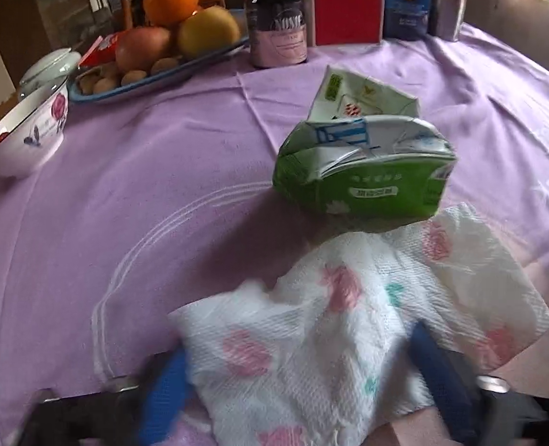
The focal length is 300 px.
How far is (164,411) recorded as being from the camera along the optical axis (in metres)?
0.071

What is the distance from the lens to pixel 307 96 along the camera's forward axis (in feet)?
0.774

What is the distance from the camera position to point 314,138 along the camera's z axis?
11.0 centimetres

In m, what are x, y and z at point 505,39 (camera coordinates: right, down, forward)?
(0.977, -0.861, 0.809)

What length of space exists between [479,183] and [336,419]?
164 mm

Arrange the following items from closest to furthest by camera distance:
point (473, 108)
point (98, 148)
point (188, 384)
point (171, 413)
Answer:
point (171, 413), point (188, 384), point (473, 108), point (98, 148)

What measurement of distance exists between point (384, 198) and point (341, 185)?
0.026 meters

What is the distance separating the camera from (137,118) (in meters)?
0.252

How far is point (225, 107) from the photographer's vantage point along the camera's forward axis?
9.38 inches

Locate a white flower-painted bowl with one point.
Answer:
[25,135]

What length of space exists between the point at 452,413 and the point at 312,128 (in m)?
0.109

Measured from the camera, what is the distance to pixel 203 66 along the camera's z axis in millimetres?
295

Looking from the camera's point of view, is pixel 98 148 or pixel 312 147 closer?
pixel 312 147

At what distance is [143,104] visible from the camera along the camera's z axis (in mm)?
274

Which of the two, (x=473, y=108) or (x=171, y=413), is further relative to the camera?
(x=473, y=108)

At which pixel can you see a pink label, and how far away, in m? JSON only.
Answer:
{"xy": [280, 47], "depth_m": 0.265}

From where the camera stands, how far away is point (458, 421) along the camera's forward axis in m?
0.055

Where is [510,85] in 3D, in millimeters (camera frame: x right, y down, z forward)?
(289, -185, 254)

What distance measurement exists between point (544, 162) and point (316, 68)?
9.10 inches
